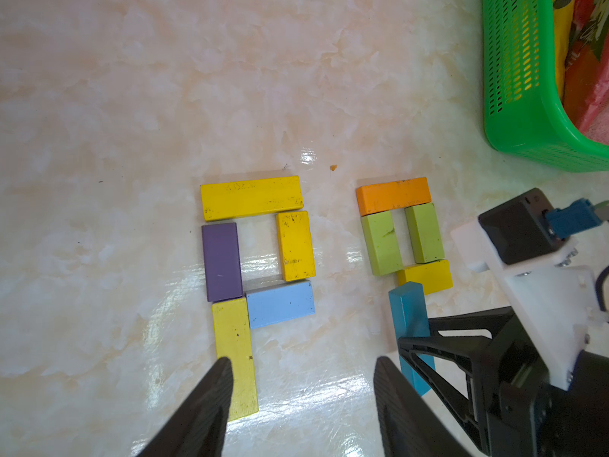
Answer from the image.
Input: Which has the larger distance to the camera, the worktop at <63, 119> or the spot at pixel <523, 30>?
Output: spot at pixel <523, 30>
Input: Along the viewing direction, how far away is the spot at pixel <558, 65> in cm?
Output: 29.5
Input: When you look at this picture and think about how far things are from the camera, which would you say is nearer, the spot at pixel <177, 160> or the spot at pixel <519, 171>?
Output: spot at pixel <177, 160>
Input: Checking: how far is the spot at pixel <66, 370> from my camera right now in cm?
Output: 19.3
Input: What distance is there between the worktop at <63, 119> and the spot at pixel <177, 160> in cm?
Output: 9.0
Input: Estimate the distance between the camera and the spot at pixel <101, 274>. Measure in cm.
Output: 20.5
